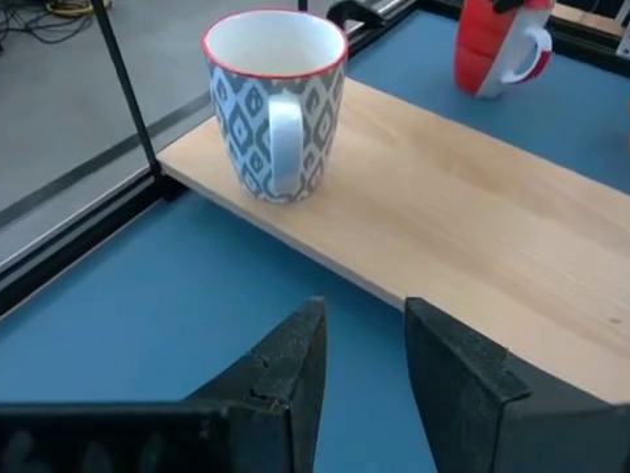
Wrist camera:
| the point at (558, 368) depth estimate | 23.9 cm |
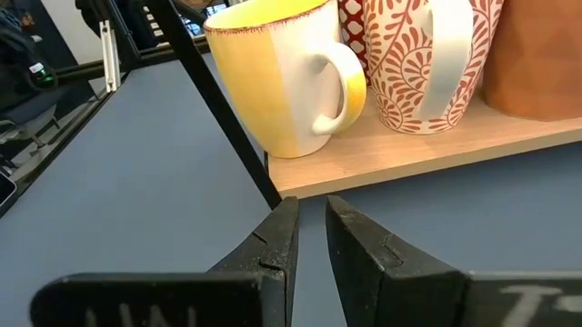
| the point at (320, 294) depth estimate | 18.8 cm |
